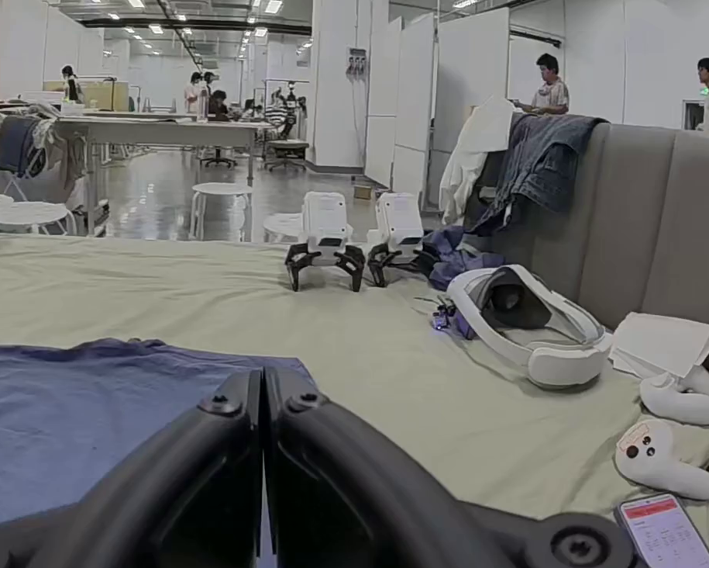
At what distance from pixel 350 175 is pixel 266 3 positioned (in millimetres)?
3447

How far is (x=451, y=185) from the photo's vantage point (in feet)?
3.56

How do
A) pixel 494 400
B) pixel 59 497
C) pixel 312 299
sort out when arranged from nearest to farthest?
1. pixel 59 497
2. pixel 494 400
3. pixel 312 299

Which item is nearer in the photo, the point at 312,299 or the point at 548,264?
the point at 312,299

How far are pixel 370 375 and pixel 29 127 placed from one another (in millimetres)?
2231

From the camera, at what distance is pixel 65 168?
216.7 cm

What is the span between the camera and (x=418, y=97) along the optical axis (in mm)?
3860

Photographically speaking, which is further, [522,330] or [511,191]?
[511,191]

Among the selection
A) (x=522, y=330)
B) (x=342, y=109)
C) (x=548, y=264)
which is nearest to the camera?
(x=522, y=330)

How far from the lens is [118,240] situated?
989 millimetres

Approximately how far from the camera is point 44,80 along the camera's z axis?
17.322 feet

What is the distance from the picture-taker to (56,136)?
6.276 feet

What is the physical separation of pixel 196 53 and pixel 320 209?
22.619ft

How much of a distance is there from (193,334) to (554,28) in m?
9.02

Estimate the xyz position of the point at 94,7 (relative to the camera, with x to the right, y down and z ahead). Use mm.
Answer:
(-4507, -4743, 5680)

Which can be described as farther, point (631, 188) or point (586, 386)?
point (631, 188)

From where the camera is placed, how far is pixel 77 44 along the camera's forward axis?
5.53m

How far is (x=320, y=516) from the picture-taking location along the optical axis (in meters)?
0.08

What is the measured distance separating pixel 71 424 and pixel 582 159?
895 mm

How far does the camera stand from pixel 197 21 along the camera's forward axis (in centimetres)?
605.7

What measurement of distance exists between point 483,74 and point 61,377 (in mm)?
3572

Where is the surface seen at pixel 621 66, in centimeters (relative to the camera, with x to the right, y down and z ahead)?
(461.8, -321.7, 593.3)

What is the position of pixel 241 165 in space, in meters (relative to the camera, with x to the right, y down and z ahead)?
(-1.647, -1.713, 6.118)
